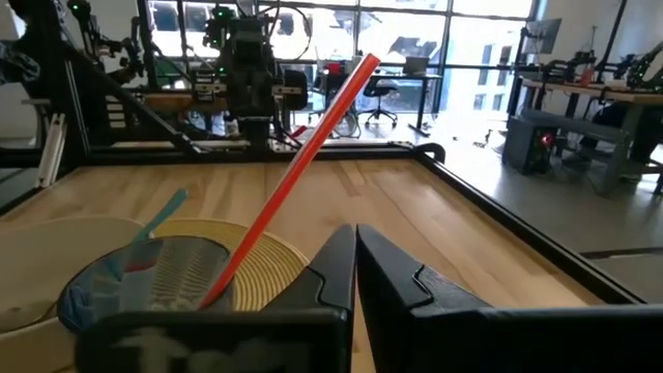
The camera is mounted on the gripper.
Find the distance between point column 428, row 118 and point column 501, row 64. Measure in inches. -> Estimated: 46.0 inches.
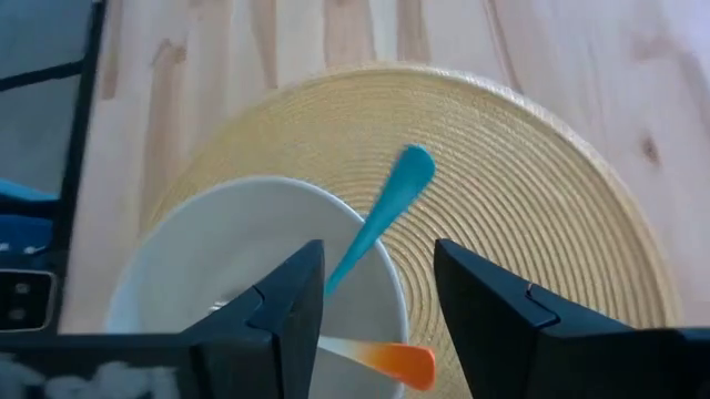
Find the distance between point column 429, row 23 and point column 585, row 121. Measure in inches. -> Estimated: 5.6 inches.
